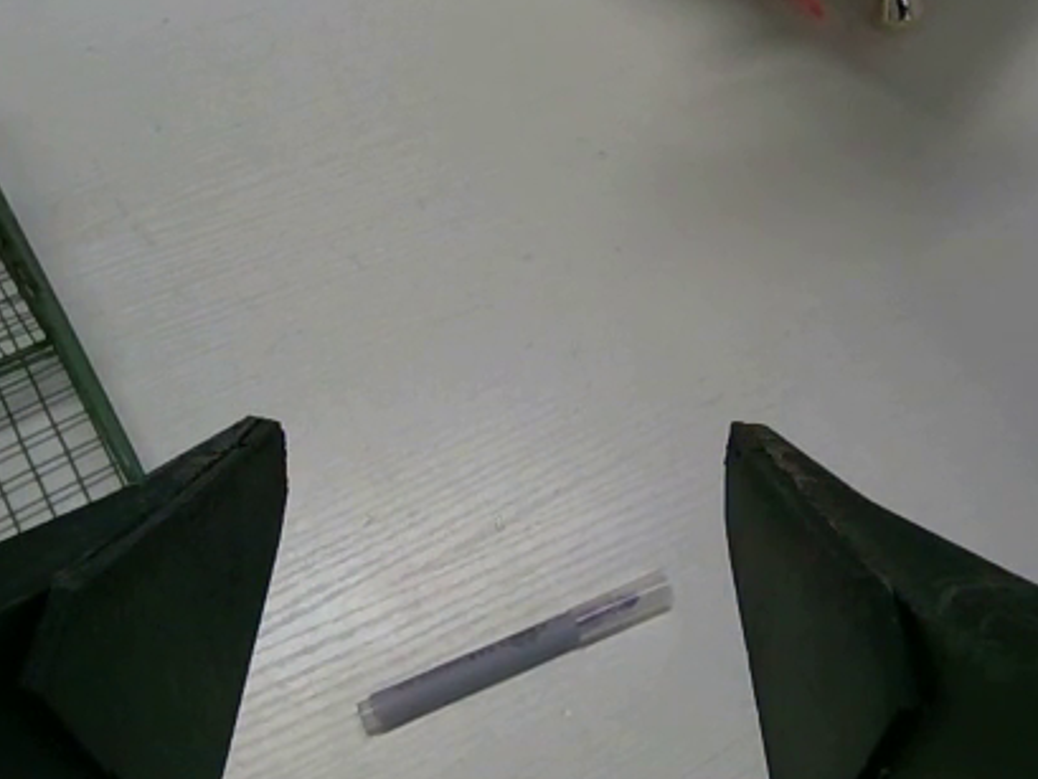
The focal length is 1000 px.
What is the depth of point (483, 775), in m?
0.34
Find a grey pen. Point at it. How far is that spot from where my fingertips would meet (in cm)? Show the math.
Where the fingertips would meet: at (500, 442), depth ≈ 14.9 cm
Grey pen: at (610, 612), depth ≈ 36.3 cm
Ahead = object depth - fingertip depth = 36.3 - 14.9 = 21.4 cm
Right of the fingertips ≈ 3.2 cm
Down from the fingertips ≈ 8.6 cm
Distance = √(ahead² + right² + down²) = √(21.4² + 3.2² + 8.6²) = 23.3 cm
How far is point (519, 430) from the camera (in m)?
0.40
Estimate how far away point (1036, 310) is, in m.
0.46
